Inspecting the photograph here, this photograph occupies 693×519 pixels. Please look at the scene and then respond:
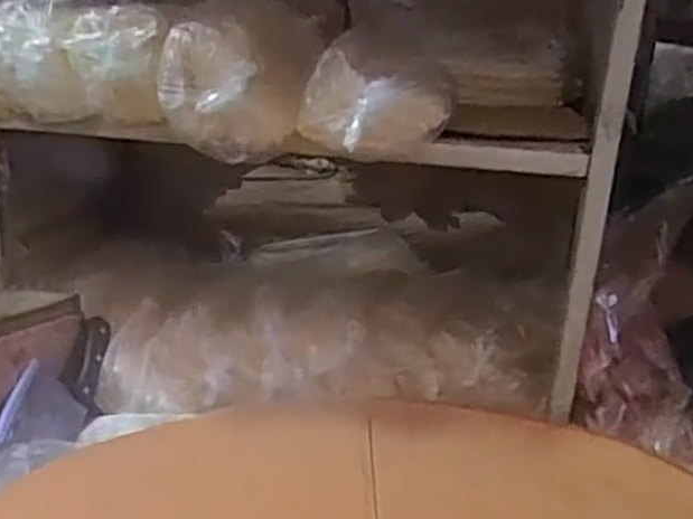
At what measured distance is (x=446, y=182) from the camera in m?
1.274

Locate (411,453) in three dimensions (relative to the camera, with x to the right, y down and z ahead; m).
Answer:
(0.073, 0.219, 0.861)

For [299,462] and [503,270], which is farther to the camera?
[503,270]

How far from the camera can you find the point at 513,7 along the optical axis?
1093 mm

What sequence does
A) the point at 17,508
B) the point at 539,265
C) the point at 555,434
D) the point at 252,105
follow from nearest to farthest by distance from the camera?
the point at 17,508, the point at 252,105, the point at 555,434, the point at 539,265

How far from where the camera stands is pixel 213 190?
129.5 centimetres

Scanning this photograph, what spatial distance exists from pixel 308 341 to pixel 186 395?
0.171m

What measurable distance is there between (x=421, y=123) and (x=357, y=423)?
36.2cm

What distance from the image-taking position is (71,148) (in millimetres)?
1226

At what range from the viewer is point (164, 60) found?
781 mm

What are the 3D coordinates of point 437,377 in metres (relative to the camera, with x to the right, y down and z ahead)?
(0.120, 0.157, 1.016)

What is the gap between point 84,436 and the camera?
2.846 feet

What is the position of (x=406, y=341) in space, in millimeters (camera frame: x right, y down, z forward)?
(81, 111, 1028)

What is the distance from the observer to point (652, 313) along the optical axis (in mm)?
949

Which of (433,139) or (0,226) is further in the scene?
(0,226)

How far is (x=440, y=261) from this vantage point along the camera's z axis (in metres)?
1.315

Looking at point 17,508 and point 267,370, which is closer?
point 17,508

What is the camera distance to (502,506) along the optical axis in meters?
0.779

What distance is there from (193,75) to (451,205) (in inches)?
23.50

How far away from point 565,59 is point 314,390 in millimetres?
581

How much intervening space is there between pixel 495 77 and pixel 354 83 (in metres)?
0.393

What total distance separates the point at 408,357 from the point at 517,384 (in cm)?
14.7

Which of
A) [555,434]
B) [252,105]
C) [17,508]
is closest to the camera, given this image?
[17,508]
